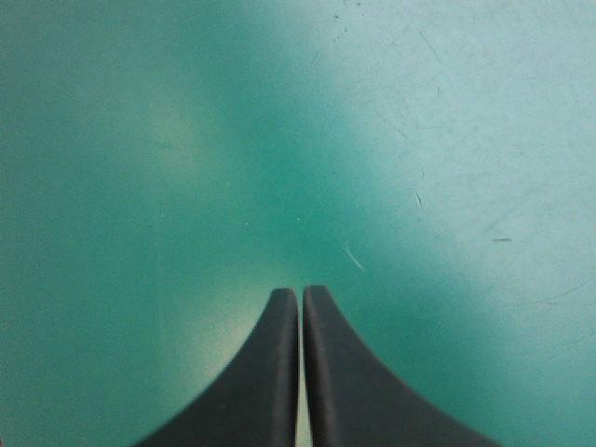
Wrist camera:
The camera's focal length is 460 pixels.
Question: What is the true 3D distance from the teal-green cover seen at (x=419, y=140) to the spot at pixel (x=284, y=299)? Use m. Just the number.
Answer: 0.205

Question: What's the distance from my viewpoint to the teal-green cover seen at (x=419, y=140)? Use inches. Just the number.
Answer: 11.2

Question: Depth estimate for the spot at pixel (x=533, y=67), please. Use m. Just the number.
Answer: 0.272

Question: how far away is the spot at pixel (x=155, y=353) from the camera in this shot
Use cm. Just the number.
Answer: 31.8

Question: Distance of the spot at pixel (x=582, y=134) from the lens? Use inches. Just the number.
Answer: 10.2

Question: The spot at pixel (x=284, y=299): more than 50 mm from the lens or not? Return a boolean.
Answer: true

